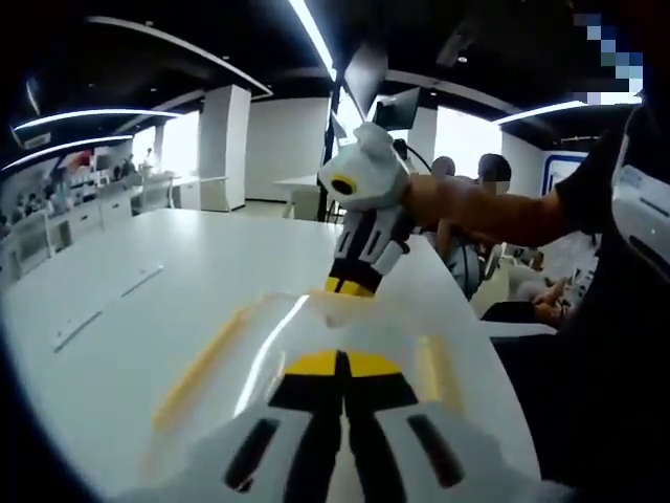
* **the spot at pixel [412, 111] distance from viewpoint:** 1.2 meters
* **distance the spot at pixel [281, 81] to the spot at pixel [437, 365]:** 5.1 meters
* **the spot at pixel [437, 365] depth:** 0.2 meters
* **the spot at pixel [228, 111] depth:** 3.3 meters
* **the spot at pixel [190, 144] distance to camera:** 3.8 meters
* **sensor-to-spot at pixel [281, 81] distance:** 3.5 meters
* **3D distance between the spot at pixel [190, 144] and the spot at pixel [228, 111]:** 1.5 meters
